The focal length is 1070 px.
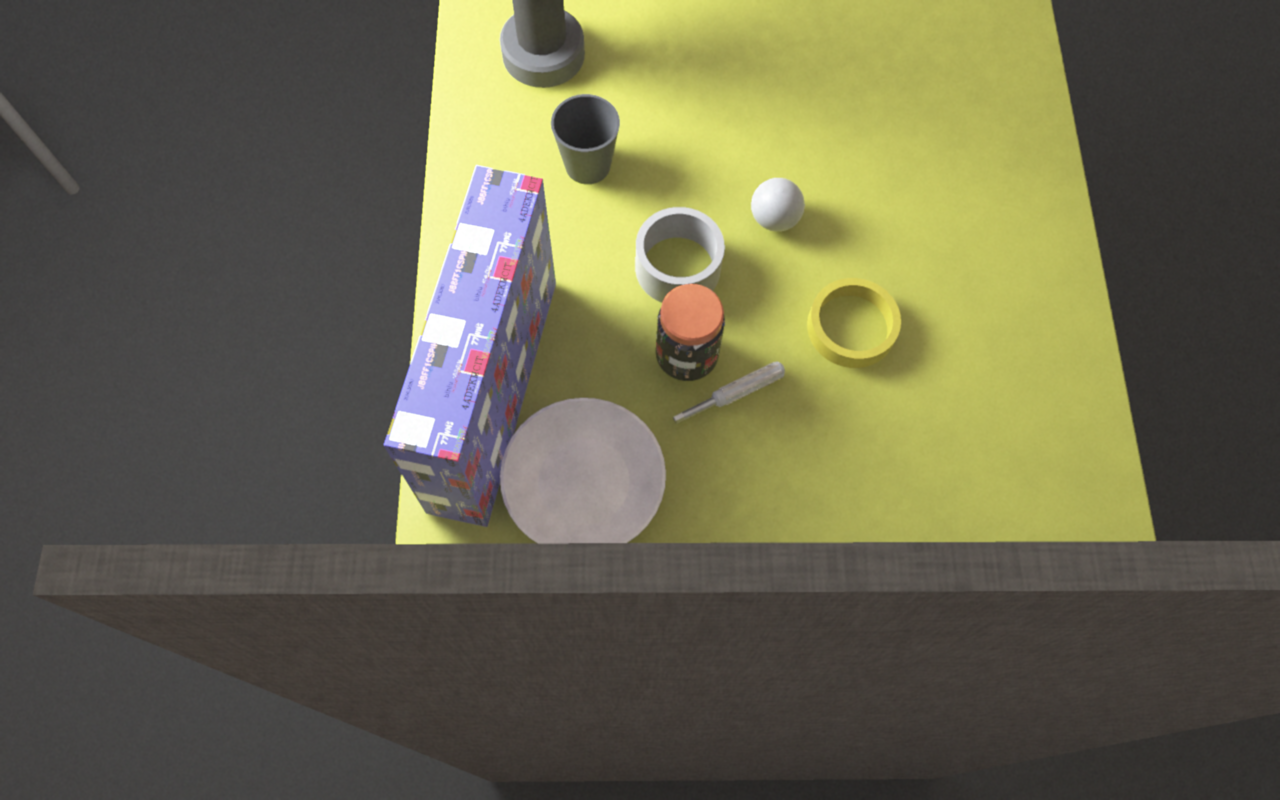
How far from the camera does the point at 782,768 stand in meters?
1.525

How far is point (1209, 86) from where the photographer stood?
2407 millimetres

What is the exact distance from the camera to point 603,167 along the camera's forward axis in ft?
3.802

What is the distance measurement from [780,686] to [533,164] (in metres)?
0.708

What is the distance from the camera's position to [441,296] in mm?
910

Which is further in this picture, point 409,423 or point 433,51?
point 433,51

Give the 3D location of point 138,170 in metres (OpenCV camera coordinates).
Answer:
(-1.074, -0.492, 2.288)

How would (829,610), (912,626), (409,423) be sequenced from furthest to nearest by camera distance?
(409,423) > (912,626) > (829,610)

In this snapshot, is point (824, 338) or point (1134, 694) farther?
point (824, 338)

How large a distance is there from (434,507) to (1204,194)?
1.985 meters

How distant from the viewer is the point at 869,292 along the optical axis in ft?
3.673

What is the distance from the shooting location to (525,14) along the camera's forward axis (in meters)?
1.152

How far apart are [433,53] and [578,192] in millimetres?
1411

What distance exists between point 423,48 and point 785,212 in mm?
1570

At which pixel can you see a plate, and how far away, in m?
(582, 474), 1.053 m

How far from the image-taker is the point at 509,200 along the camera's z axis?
94.7cm

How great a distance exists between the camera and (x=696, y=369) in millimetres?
1065

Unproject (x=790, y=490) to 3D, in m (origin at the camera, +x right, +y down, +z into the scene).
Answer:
(0.148, 0.089, 1.054)

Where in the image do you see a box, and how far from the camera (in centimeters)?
[476, 349], 89.1 centimeters
